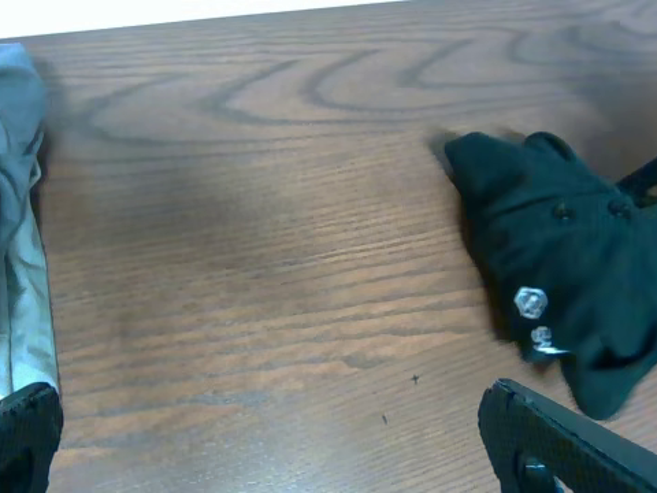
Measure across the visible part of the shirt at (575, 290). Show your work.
True size ≈ 18.8 cm
Edge pixels: (575, 154), (575, 400)
Size in the image = 400 − 154 = 246 px
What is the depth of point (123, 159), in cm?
36.0
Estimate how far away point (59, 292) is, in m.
0.313
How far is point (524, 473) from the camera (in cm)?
8.3
